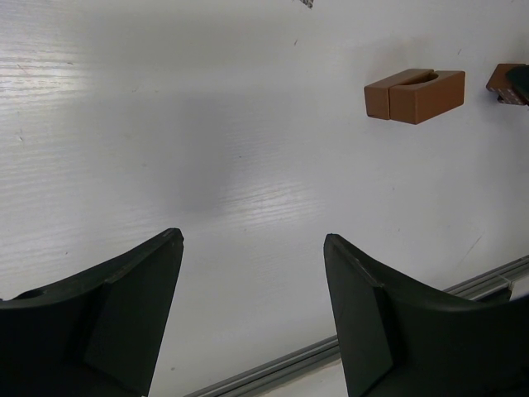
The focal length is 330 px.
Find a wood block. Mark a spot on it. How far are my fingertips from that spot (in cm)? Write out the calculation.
Where the fingertips would meet: pixel (251, 238), depth ≈ 14.9 cm
Wood block: pixel (416, 102), depth ≈ 26.7 cm
Ahead = object depth − fingertip depth = 26.7 − 14.9 = 11.8 cm
Right of the fingertips ≈ 13.1 cm
Down from the fingertips ≈ -9.8 cm
Straight-line distance = √(ahead² + right² + down²) = √(11.8² + 13.1² + (-9.8)²) = 20.2 cm
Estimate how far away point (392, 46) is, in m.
0.309
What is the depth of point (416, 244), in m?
0.435
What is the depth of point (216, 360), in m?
0.352
